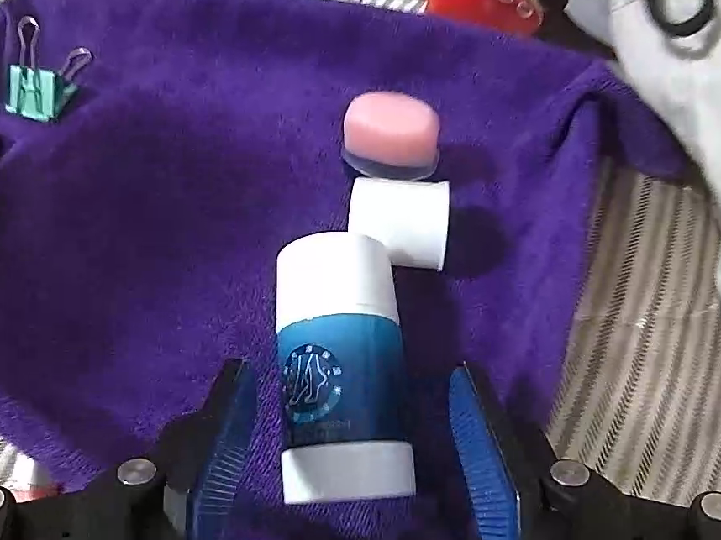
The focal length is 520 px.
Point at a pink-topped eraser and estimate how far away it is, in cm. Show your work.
Pixel: (392, 131)
Edge pixels: (342, 133), (438, 137)
Size in the image = √((438 - 342)² + (137 - 133)²) = 96 px
True size ≈ 3.4 cm
Depth = focal length × true size / size in the image = 520 × 3.4 / 96 = 18.4 cm
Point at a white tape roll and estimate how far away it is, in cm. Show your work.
Pixel: (401, 223)
Edge pixels: (348, 221), (448, 226)
Size in the image = √((448 - 348)² + (226 - 221)²) = 100 px
True size ≈ 3.1 cm
Depth = focal length × true size / size in the image = 520 × 3.1 / 100 = 16.1 cm
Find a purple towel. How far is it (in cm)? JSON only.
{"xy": [175, 191], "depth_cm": 20.5}
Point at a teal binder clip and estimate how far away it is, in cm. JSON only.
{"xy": [36, 94], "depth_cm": 22.7}
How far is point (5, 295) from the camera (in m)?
0.184
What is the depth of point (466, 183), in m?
0.197
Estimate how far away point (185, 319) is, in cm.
17.6
